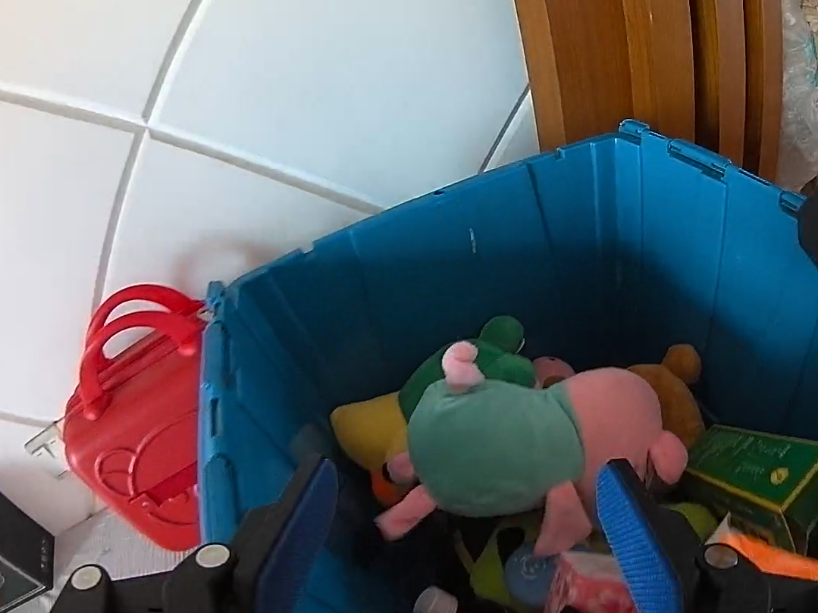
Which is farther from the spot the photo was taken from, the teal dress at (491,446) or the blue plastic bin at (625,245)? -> The blue plastic bin
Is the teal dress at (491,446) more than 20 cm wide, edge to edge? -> No
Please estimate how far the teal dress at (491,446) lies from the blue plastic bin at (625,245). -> 281 mm
